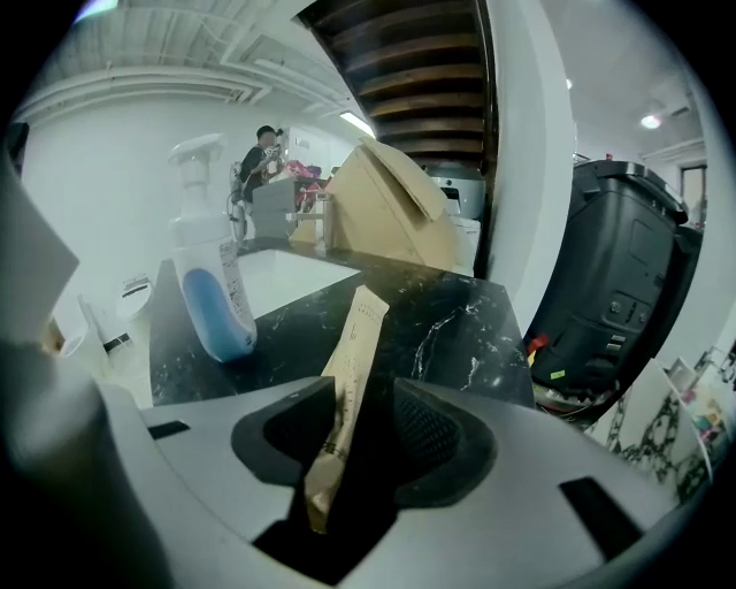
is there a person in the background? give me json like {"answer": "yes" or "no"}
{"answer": "yes"}
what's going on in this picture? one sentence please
a gripper has a long tan paper packet between its dark padded jaws, by a black marble counter with a sink, in a white room with big black bins off to the right.
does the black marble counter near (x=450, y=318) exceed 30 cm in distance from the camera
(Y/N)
N
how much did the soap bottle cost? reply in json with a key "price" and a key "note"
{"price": null, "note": "can't tell the price from the photo"}
